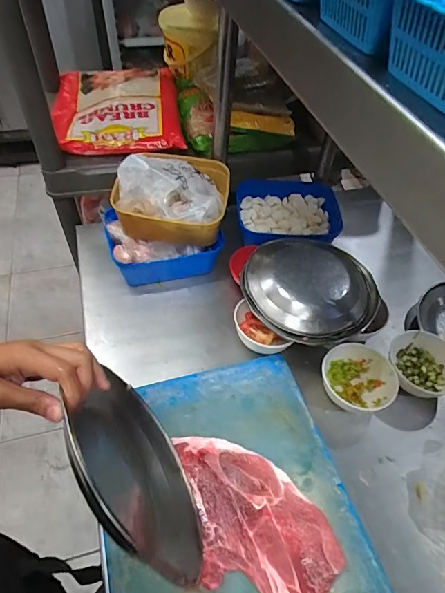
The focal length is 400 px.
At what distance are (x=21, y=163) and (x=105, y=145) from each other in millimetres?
1610

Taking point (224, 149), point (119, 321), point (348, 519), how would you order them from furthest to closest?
1. point (224, 149)
2. point (119, 321)
3. point (348, 519)

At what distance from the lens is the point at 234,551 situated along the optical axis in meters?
0.446

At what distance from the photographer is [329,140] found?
78.0 cm

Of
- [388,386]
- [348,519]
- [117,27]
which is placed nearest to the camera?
[348,519]

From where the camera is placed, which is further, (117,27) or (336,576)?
(117,27)

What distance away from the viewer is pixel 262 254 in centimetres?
68.7

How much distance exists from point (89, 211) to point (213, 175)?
47.1 centimetres

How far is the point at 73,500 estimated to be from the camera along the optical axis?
125.9 cm

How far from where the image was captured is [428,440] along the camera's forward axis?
0.572 m

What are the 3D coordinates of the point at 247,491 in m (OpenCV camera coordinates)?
(0.030, 0.241, 0.489)

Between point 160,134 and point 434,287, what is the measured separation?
60.8 cm

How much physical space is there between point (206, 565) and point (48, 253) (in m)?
1.686

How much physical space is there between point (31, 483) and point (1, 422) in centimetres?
22.1

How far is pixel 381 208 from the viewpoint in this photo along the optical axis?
2.907 feet

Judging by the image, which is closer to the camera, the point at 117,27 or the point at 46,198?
the point at 117,27

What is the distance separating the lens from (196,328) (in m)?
0.668

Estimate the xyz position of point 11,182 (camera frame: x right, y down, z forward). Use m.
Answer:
(-1.075, -0.582, 2.012)

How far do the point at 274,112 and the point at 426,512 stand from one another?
0.708 metres

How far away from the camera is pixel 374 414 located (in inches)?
23.22

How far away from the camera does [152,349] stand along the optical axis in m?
0.637

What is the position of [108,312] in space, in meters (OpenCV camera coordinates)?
(-0.195, 0.027, 0.675)

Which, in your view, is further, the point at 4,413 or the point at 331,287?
the point at 4,413
